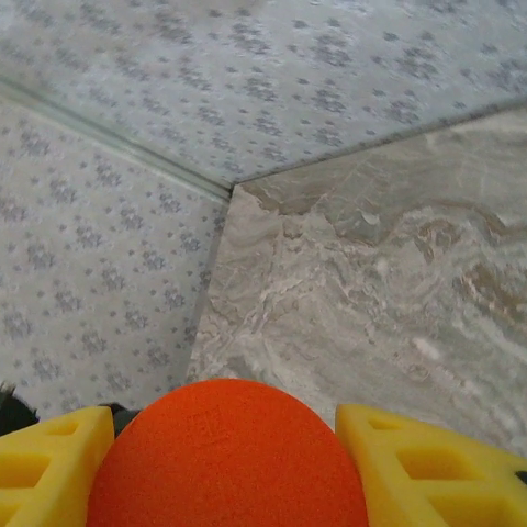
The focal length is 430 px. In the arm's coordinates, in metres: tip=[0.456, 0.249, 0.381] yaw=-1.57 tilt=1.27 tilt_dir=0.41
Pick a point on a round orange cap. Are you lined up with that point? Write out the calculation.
Round orange cap: pixel (227, 450)
Going straight down, the gripper lands at: (222, 426)
Error right in the picture ≈ 0.013 m
Error up in the picture ≈ -0.009 m
Picture right, in the arm's axes = (cos(yaw), sin(yaw)) = (cos(-1.57), sin(-1.57)) = (0.001, -1.000)
Picture up, in the arm's axes = (-sin(yaw), cos(yaw)) = (1.000, 0.001)
Move = error right · picture right + error up · picture up = 0.013 · (0.001, -1.000) + (-0.009) · (1.000, 0.001) = (-0.009, -0.013) m
New position = tip + move = (0.456, 0.249) + (-0.009, -0.013) = (0.447, 0.236) m
Distance to move = √((-0.009)² + (-0.013)²) = 0.016 m
Lined up (within 0.02 m)? 0.016 < 0.02, so yes
